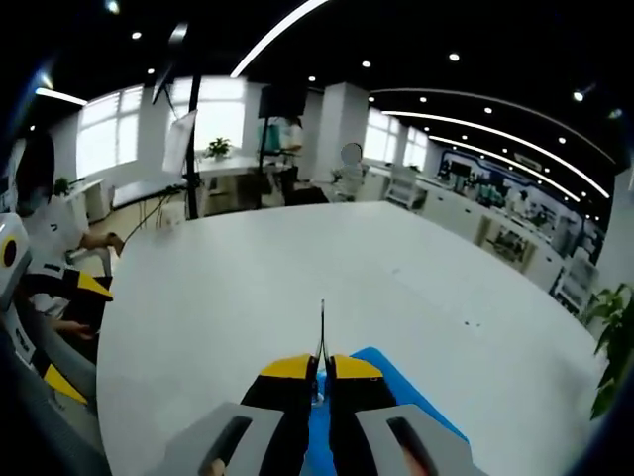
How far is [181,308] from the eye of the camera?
0.272m

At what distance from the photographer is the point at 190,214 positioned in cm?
69.6

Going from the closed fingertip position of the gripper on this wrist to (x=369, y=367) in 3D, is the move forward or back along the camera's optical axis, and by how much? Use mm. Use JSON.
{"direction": "back", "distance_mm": 41}

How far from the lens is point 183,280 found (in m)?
0.330

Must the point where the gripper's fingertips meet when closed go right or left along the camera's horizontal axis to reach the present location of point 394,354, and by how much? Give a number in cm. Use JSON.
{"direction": "right", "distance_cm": 10.2}

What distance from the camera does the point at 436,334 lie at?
293 mm

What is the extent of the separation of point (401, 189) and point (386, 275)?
2.611 meters

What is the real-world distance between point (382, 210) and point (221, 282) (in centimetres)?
75.5

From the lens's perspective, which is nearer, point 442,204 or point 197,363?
point 197,363

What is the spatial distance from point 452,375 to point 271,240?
472 mm

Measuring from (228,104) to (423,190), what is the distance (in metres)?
3.934

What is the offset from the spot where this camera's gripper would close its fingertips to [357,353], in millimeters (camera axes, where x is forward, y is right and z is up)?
(74, 36, -42)

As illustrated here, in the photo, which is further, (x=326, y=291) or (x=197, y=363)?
(x=326, y=291)

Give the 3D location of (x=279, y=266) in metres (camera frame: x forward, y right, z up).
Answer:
(0.418, -0.079, -0.025)

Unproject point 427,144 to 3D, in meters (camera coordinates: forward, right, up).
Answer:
(5.071, 3.252, 3.299)

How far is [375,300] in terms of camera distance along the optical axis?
359mm

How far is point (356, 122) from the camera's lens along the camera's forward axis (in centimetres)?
356.1

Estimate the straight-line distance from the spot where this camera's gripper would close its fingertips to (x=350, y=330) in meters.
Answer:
0.179

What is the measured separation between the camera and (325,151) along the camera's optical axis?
387.9 centimetres

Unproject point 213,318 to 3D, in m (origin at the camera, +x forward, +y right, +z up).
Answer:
(0.271, -0.156, -0.095)

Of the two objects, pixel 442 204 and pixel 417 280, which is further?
pixel 442 204

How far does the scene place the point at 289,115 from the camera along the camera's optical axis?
1422 millimetres

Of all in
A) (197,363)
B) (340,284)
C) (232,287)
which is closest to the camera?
(197,363)

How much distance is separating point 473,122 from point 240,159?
4.725 meters

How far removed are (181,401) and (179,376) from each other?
0.113 ft

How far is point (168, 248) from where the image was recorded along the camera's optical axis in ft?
1.350

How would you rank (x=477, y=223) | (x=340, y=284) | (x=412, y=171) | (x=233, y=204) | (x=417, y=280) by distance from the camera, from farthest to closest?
1. (x=233, y=204)
2. (x=412, y=171)
3. (x=477, y=223)
4. (x=417, y=280)
5. (x=340, y=284)
